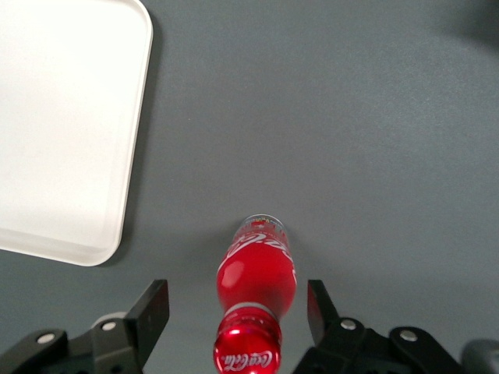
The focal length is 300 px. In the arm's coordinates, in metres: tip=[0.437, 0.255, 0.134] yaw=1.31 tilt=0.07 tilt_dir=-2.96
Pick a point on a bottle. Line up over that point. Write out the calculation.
Bottle: pixel (255, 276)
Where the gripper would land: (234, 290)
Offset right in the image: about 0.011 m
Offset up in the image: about 0.003 m
Image right, in the arm's axes = (cos(yaw), sin(yaw)) = (cos(1.31), sin(1.31)) = (0.258, 0.966)
Image up, in the arm's axes = (-sin(yaw), cos(yaw)) = (-0.966, 0.258)
Move = offset right * image right + offset up * image up = 0.011 * (0.258, 0.966) + 0.003 * (-0.966, 0.258) = (0.000, 0.011) m
New position = tip + move = (0.437, 0.255) + (0.000, 0.011) = (0.437, 0.266) m
Length of the move = sqrt(0.000^2 + 0.011^2) = 0.011 m
Lined up before moving (within 0.02 m)? 0.011 < 0.02, so yes
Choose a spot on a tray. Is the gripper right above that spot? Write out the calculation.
Tray: pixel (75, 54)
Where the gripper would land: (234, 290)
Offset right in the image: about -0.168 m
Offset up in the image: about 0.178 m
Image right, in the arm's axes = (cos(yaw), sin(yaw)) = (cos(1.31), sin(1.31)) = (0.258, 0.966)
Image up, in the arm's axes = (-sin(yaw), cos(yaw)) = (-0.966, 0.258)
Move = offset right * image right + offset up * image up = -0.168 * (0.258, 0.966) + 0.178 * (-0.966, 0.258) = (-0.215, -0.116) m
New position = tip + move = (0.437, 0.255) + (-0.215, -0.116) = (0.222, 0.139) m
Length of the move = sqrt((-0.215)^2 + (-0.116)^2) = 0.244 m
Lined up (within 0.02 m)? 0.244 >= 0.02, so no
